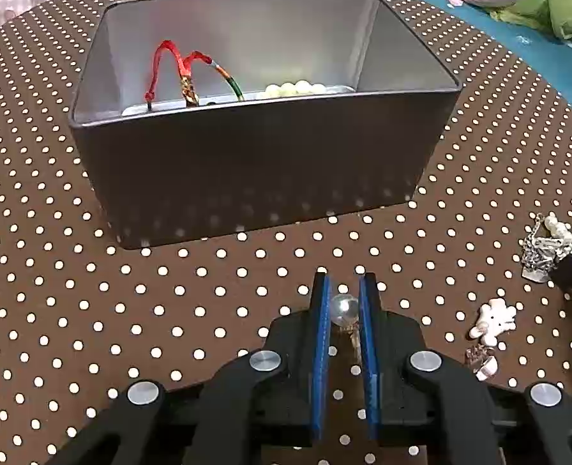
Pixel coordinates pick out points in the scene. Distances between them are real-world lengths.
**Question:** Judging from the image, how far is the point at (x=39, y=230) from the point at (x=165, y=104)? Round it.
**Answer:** 10 centimeters

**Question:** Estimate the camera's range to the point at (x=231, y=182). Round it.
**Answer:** 14 centimeters

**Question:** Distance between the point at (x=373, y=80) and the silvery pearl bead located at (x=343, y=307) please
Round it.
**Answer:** 14 centimeters

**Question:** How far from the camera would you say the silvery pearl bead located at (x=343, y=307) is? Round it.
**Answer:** 12 centimeters

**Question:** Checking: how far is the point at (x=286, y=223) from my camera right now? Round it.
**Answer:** 18 centimeters

